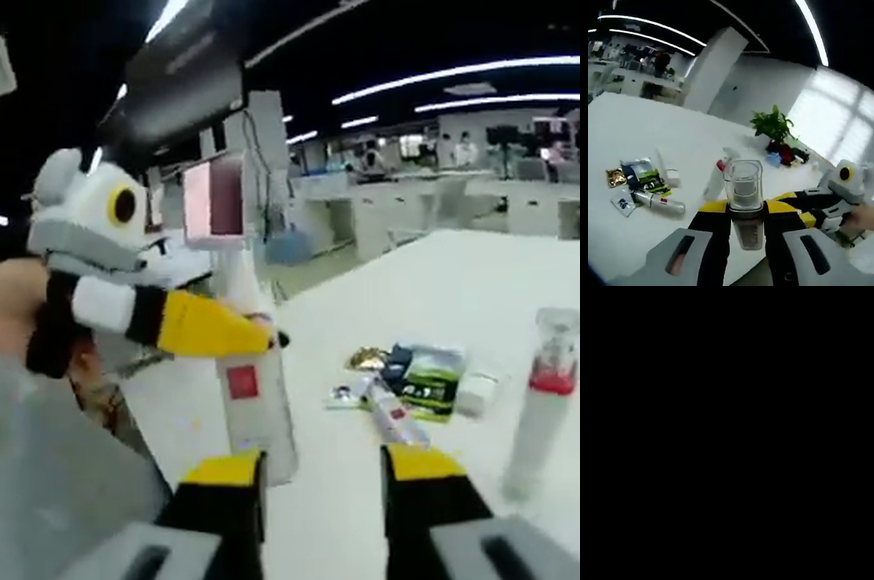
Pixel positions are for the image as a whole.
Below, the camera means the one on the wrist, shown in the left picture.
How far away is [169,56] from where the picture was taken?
64.5cm

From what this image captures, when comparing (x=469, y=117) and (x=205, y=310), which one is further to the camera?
(x=469, y=117)

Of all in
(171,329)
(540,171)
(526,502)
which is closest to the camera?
(171,329)

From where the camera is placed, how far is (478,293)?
0.60 metres

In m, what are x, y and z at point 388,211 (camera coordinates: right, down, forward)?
(0.849, -0.688, 2.768)

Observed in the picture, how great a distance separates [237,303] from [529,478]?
266mm

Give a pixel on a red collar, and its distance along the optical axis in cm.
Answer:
[553,382], 16.3 cm

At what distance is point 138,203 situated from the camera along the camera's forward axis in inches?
8.25

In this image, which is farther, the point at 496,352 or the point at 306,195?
the point at 306,195

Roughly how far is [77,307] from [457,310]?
1.907ft

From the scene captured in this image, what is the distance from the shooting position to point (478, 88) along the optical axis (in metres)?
4.25

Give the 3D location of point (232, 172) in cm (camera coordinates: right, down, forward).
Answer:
(-14.1, -27.9, 76.3)

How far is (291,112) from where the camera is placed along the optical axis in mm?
5228

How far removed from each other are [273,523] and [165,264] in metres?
0.73

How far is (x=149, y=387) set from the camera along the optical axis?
1.767 feet

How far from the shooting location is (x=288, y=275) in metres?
3.55

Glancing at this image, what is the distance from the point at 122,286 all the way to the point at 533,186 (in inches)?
125.02

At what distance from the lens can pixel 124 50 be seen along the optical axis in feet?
7.49
